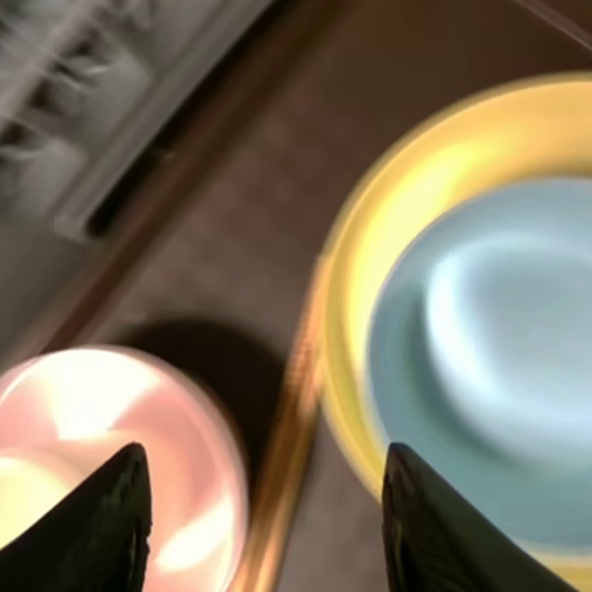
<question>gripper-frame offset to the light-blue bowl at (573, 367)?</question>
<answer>Right by 12.4 centimetres / down by 4.4 centimetres / forward by 10.9 centimetres</answer>
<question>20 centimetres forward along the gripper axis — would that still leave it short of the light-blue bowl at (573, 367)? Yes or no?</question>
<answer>No</answer>
